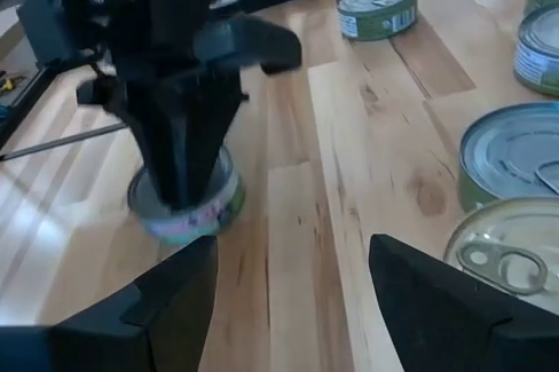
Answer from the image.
how far ahead along the gripper direction is the gold-lidded tin located at (541, 246)
Measure in cm.
Answer:
4.5
For alignment with the gold-lidded tin located at (541, 246), what lateral step should the arm take in cm? Use signs: + is right.
Answer:
11.0
How far forward is the can located at (378, 4), measured from the fingertips along where the gripper points in cm?
Answer:
32.6
